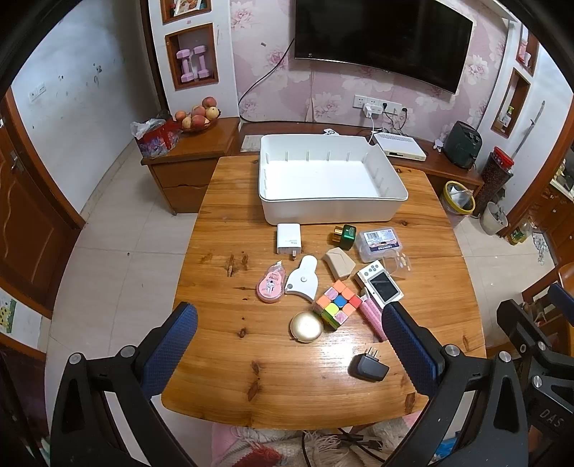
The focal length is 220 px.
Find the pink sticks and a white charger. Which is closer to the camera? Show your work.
Pink sticks: pixel (373, 316), depth ≈ 33.4 cm
White charger: pixel (288, 238), depth ≈ 41.2 cm
Depths: 33.4 < 41.2
Closer to the camera: pink sticks
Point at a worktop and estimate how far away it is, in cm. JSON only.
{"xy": [222, 356], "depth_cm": 31.4}
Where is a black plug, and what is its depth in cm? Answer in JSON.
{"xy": [368, 366], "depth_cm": 28.6}
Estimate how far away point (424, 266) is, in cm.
41.0
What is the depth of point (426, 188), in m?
0.553
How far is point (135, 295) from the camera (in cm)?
101.0
